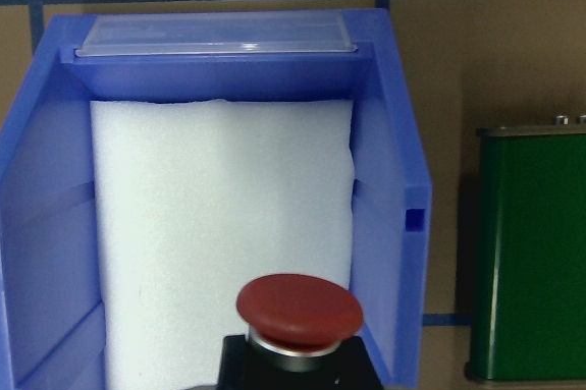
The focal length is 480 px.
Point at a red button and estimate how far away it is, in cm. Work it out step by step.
Position in the image: (299, 312)
Opposite edges: (238, 301), (361, 322)
Span in pixels = sqrt((361 - 238)^2 + (322 - 301)^2) = 125 px
Actual span ≈ 3.9 cm
Depth = focal length * actual span / span in pixels = 480 * 3.9 / 125 = 15.0 cm
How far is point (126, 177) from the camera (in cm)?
31.2
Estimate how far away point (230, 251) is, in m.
0.317
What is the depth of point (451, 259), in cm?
35.9
